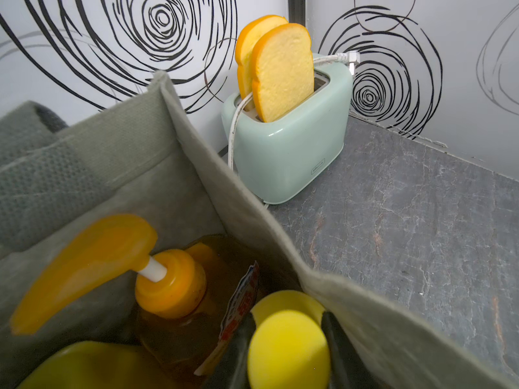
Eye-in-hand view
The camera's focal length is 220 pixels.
Tell me if the amber orange-pump bottle seen at <170, 285> is further right than the fingers. -> nope
whats the distance to the small orange bottle seen at <289, 350> from the gripper fingers
Give it in millimeters. -> 25
Quick check: fingertips to the amber orange-pump bottle seen at <170, 285>, along the approach axis, how far (millimeters)? -> 25
